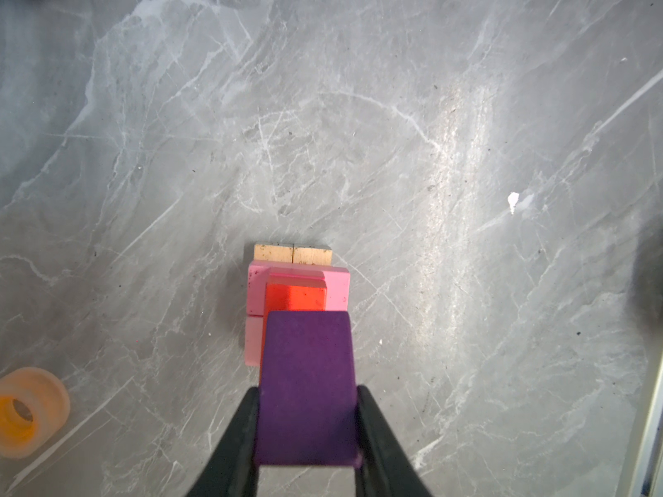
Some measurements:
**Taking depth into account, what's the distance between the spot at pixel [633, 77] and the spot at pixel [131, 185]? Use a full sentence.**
A straight line from the spot at pixel [633, 77] to the spot at pixel [131, 185] would be 33.4 centimeters long.

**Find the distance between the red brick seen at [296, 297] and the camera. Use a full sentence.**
The red brick seen at [296, 297] has a depth from the camera of 13.3 centimeters.

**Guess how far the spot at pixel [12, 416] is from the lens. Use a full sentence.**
The spot at pixel [12, 416] is at a depth of 17.8 centimeters.

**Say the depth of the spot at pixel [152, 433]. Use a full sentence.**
The camera's distance to the spot at pixel [152, 433] comes out to 19.9 centimeters.

